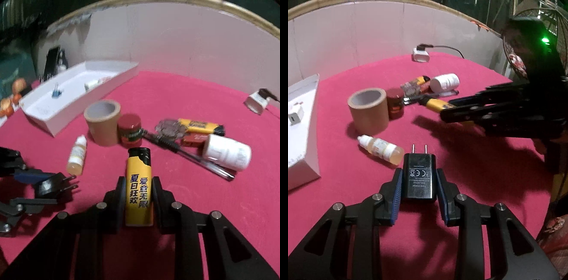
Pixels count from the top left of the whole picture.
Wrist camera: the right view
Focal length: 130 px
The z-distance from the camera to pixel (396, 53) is 44 centimeters.
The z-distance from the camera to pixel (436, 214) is 12 centimeters.
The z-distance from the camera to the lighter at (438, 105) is 17 centimeters.
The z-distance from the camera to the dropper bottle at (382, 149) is 14 centimeters.
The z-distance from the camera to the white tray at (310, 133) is 12 centimeters.
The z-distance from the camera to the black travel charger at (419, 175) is 11 centimeters.
